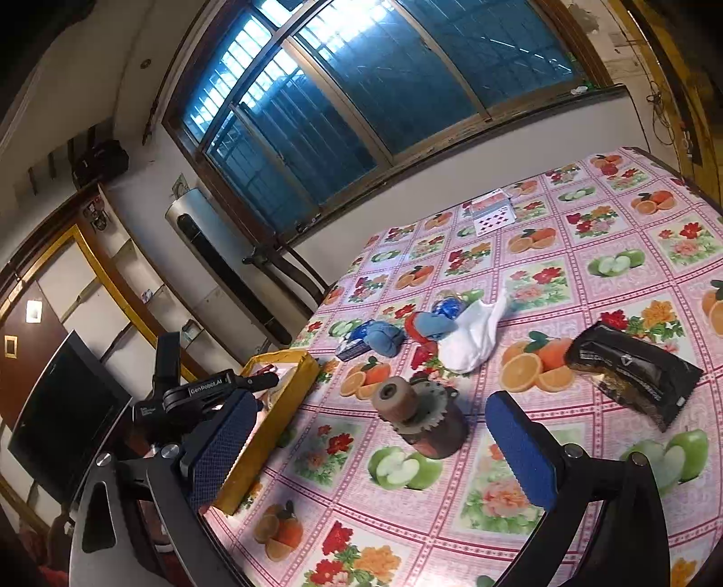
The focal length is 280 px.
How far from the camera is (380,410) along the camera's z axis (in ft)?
0.672

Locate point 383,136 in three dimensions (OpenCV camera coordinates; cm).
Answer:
(8.5, -100.0, 137.2)

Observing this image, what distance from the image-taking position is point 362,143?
1495mm

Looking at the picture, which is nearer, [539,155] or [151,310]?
[539,155]

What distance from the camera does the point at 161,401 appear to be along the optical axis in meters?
0.207

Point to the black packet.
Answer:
(633, 375)

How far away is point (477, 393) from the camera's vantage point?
0.263 meters

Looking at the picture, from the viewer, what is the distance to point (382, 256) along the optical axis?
717 millimetres

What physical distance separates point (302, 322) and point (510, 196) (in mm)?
1978

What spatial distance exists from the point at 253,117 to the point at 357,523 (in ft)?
7.494

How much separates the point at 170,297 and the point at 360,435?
2181 mm

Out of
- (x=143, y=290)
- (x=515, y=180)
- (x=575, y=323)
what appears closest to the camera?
(x=575, y=323)

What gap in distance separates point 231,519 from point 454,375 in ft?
1.249

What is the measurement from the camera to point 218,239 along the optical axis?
71.68 inches

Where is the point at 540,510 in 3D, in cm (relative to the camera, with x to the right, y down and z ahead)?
(12.7, 14.7, 13.5)

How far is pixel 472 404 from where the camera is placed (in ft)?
0.842

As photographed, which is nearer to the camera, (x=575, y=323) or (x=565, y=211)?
(x=575, y=323)

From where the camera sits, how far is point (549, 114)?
31.66 inches
